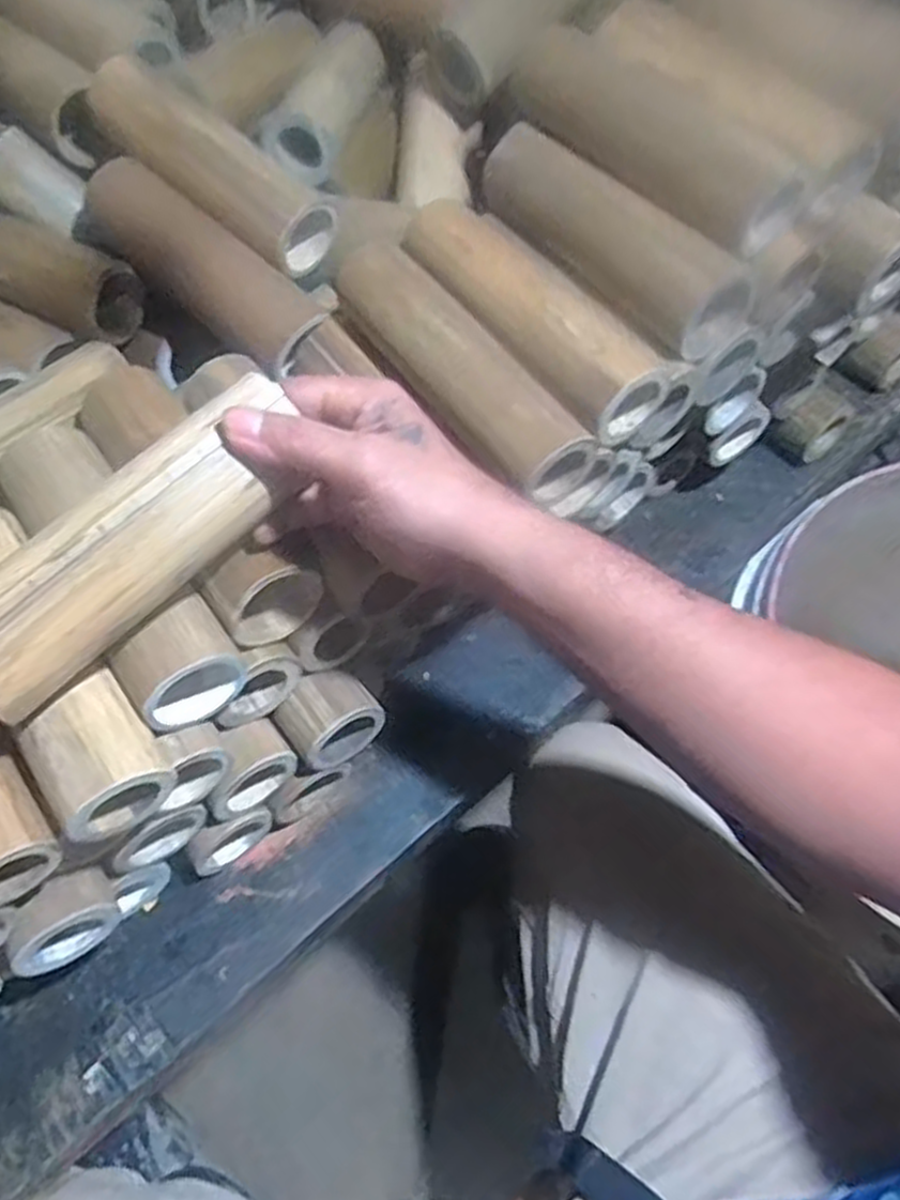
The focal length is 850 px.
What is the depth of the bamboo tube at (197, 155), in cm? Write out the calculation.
Edge pixels: (91, 77), (328, 252)
Actual size ≈ 18.6 cm
Apparent size = √((328 - 91)² + (252 - 77)²) = 295 px
Distance from the camera = focal length · actual size / apparent size = 850 · 18.6 / 295 = 53.6 cm
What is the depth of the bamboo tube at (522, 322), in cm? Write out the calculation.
Edge pixels: (429, 203), (647, 417)
Actual size ≈ 17.5 cm
Apparent size = √((647 - 429)² + (417 - 203)²) = 305 px
Distance from the camera = focal length · actual size / apparent size = 850 · 17.5 / 305 = 48.8 cm
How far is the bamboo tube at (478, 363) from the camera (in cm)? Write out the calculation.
Edge pixels: (346, 254), (580, 487)
Actual size ≈ 17.8 cm
Apparent size = √((580 - 346)² + (487 - 254)²) = 330 px
Distance from the camera = focal length · actual size / apparent size = 850 · 17.8 / 330 = 45.8 cm
